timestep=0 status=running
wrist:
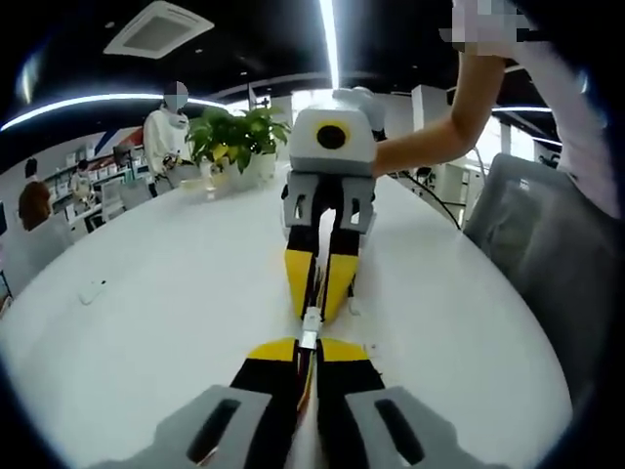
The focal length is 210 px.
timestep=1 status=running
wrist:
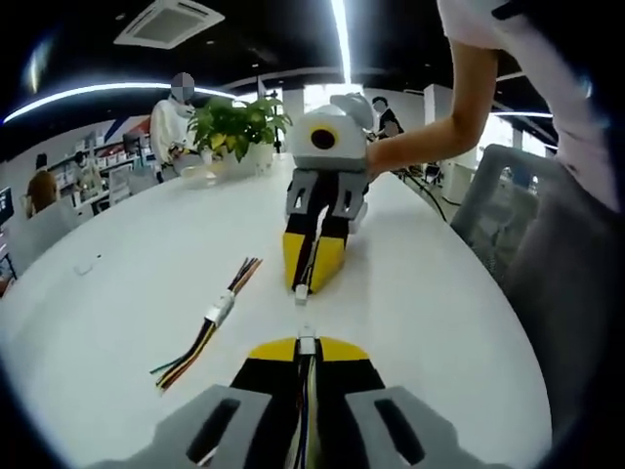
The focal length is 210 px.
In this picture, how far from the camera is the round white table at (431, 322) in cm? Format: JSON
{"estimate_cm": 13.3}
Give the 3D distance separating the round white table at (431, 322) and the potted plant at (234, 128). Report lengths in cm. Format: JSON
{"estimate_cm": 70.2}
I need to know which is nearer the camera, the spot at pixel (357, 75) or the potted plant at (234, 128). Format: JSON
{"estimate": "potted plant at (234, 128)"}
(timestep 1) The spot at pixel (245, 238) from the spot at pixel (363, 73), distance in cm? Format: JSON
{"estimate_cm": 540.0}
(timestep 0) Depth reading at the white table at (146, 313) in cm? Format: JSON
{"estimate_cm": 16.2}
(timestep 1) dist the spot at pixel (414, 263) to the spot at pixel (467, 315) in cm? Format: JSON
{"estimate_cm": 8.6}
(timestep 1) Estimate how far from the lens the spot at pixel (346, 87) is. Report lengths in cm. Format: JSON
{"estimate_cm": 423.0}
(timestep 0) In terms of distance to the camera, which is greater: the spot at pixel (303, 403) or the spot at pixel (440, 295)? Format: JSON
{"estimate": "spot at pixel (440, 295)"}
